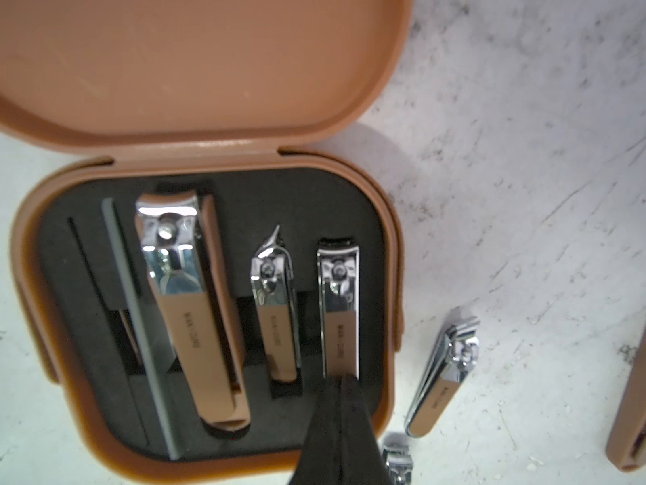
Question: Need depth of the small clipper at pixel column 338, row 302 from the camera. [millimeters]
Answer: approximately 87 mm

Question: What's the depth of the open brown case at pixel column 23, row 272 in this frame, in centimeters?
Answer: approximately 8.0 cm

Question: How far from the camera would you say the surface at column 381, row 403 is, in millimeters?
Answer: approximately 101 mm

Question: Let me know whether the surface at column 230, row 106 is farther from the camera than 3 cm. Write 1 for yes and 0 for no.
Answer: 1

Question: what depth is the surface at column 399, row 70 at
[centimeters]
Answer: approximately 8.5 cm

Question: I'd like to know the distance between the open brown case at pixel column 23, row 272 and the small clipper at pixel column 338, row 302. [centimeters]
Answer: approximately 8.8 cm

